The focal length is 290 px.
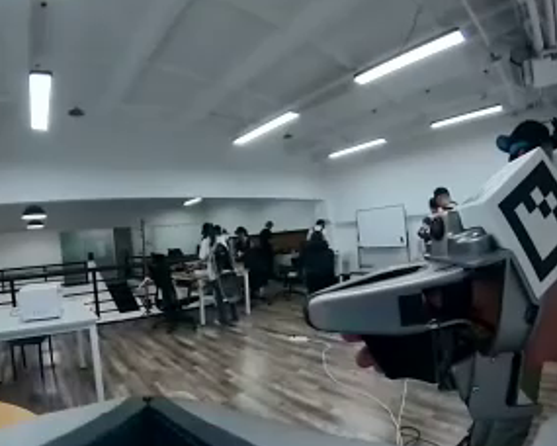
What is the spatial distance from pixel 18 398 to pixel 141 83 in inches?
168.51

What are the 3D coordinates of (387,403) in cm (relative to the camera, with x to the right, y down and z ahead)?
(89.2, 125.5, 206.9)

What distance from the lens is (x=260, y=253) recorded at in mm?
5907

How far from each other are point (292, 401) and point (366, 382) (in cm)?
69.3

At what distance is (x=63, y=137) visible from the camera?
12.343ft

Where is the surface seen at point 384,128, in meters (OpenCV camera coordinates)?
(2.339, -2.006, 6.745)

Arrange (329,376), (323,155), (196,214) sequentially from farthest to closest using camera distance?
(323,155)
(196,214)
(329,376)

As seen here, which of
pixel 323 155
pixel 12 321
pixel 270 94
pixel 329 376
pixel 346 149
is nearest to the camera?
pixel 12 321

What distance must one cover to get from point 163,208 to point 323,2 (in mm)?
4224

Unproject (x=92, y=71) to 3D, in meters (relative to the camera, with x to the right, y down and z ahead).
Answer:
(-2.213, -2.111, 3.143)

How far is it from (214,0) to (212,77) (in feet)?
4.607

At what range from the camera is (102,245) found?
15.531 ft

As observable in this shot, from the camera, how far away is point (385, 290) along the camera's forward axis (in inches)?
7.94

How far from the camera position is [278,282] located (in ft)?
21.253

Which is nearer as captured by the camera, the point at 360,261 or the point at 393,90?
the point at 393,90

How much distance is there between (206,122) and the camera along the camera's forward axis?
549.5 cm

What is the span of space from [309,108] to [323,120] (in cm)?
73.5

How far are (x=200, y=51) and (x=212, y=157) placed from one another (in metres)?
2.354

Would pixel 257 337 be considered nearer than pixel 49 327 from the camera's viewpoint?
No

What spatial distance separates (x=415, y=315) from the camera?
0.192m

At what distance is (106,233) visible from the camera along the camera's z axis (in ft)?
15.681

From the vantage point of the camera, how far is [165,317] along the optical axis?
14.846 feet

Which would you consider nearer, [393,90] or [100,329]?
[100,329]
